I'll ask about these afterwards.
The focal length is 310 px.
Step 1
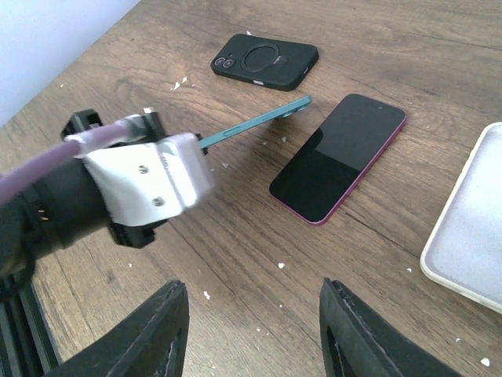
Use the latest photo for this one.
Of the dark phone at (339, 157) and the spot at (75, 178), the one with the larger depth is the dark phone at (339, 157).
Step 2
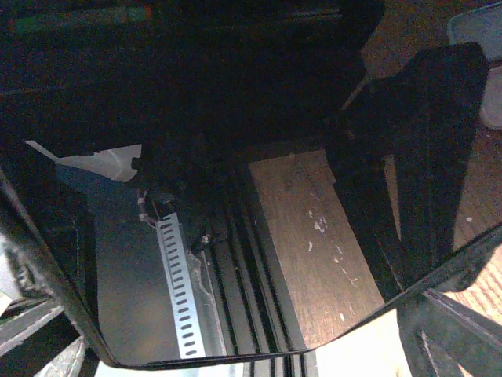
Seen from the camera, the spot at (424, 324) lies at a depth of 80 mm.
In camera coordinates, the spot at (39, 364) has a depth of 65 mm.
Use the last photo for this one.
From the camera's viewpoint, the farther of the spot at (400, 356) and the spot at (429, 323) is the spot at (400, 356).
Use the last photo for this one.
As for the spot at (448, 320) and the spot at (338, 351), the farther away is the spot at (338, 351).
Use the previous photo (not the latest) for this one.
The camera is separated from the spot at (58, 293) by 361 mm.
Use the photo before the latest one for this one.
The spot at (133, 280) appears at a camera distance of 332 mm.
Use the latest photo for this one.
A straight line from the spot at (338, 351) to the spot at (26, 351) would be 387 mm long.
